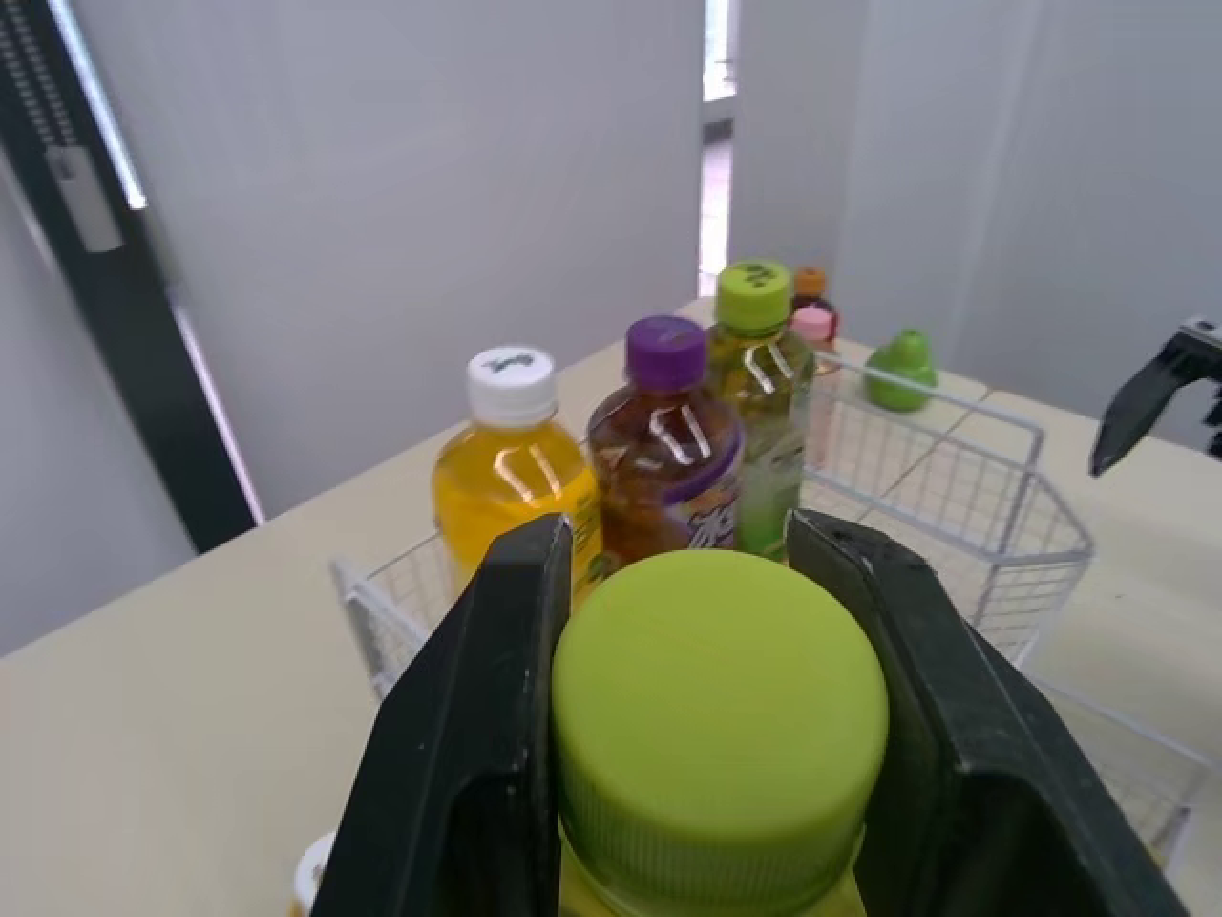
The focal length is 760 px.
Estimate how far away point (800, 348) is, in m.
0.33
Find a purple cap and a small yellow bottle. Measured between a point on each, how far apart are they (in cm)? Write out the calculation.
Purple cap: at (669, 348), depth ~ 26.8 cm
Small yellow bottle: at (510, 469), depth ~ 25.6 cm
Gap in the image plane ~ 6.9 cm
Depth gap = 26.8 - 25.6 = 1.2 cm
Straight-line distance = sqrt(gap in the image plane**2 + depth gap**2) = sqrt(6.9**2 + 1.2**2) = 7.0 cm
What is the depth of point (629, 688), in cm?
6.8
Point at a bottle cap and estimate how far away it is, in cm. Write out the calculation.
Pixel: (510, 381)
Edge pixels: (468, 386), (554, 386)
Size in the image = 554 - 468 = 86 px
True size ~ 2.8 cm
Distance = focal length * true size / size in the image = 760 * 2.8 / 86 = 24.7 cm
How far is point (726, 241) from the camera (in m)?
1.18
